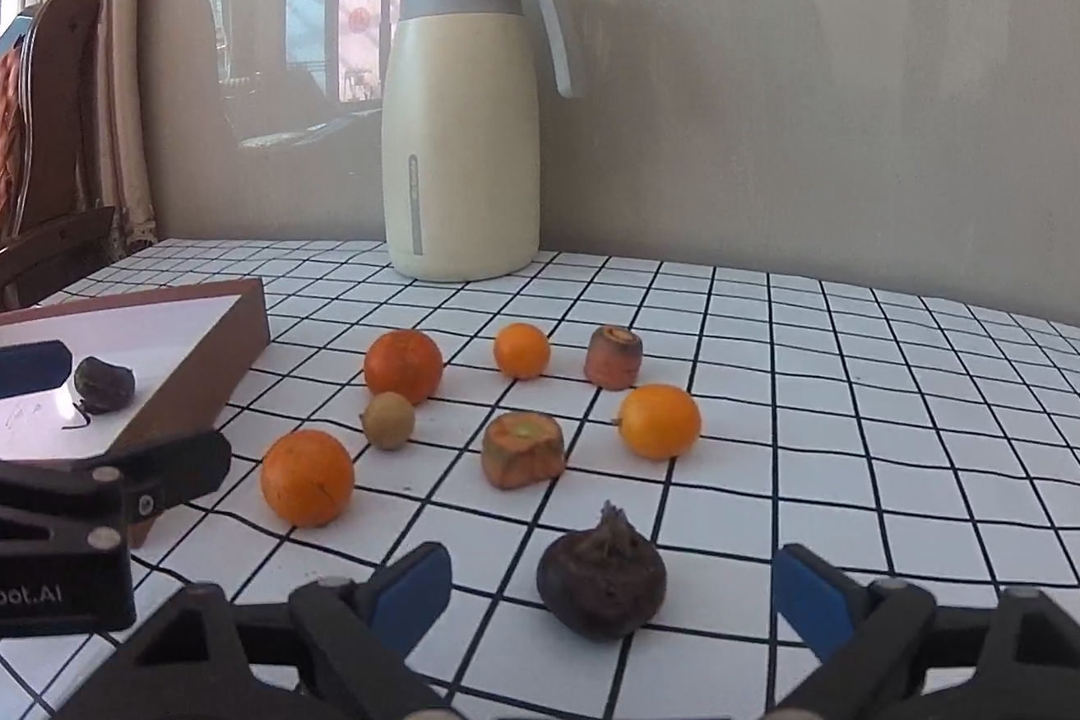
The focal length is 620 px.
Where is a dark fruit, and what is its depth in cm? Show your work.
Pixel: (600, 580)
Endpoints: (562, 536), (644, 622)
Span in pixels = √((644 - 562)² + (622 - 536)²) = 119 px
Physical span ≈ 3.8 cm
Depth = focal length × physical span / span in pixels = 620 × 3.8 / 119 = 19.8 cm
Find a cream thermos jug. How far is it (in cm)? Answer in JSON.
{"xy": [459, 82], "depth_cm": 40.1}
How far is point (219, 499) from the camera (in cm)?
23.5
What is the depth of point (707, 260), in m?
0.557
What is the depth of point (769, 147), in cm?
49.7
